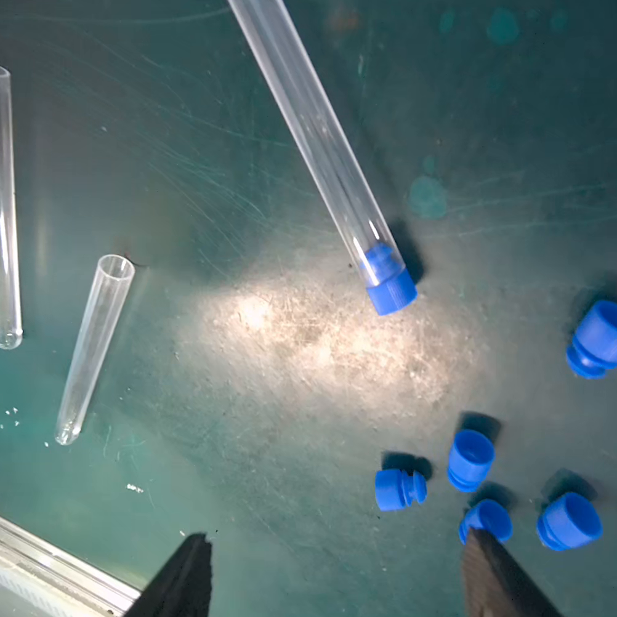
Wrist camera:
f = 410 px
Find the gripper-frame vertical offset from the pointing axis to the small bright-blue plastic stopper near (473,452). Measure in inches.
You'd move 0.9in down.
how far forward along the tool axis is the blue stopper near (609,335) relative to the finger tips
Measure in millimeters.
Approx. 43mm.
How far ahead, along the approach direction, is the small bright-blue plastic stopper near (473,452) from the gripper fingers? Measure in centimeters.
Estimated 5.8cm.
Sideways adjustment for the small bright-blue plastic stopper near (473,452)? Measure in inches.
About 2.1in to the right, I think.
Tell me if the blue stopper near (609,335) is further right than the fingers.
yes
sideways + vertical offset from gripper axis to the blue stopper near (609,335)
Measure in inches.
You'd move 3.1in to the right and 1.3in up.
